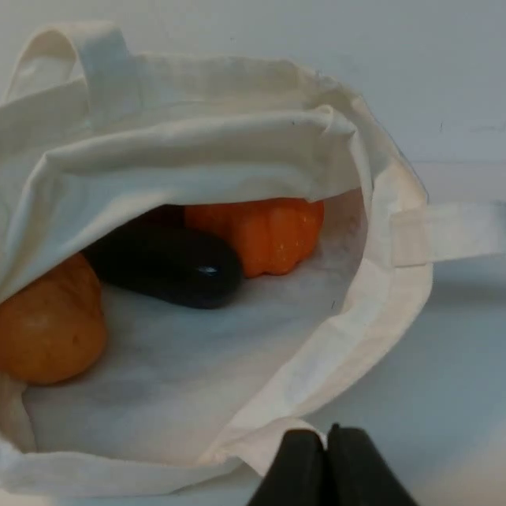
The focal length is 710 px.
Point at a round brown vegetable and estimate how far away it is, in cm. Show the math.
Location: (46, 324)
Edge pixels: (23, 288), (80, 373)
Span in pixels = √((80 - 23)² + (373 - 288)²) = 102 px
True span ≈ 4.8 cm
Depth = focal length × true span / span in pixels = 710 × 4.8 / 102 = 33.4 cm
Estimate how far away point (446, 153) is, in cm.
57.1
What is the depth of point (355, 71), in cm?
53.0
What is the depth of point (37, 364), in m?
0.326
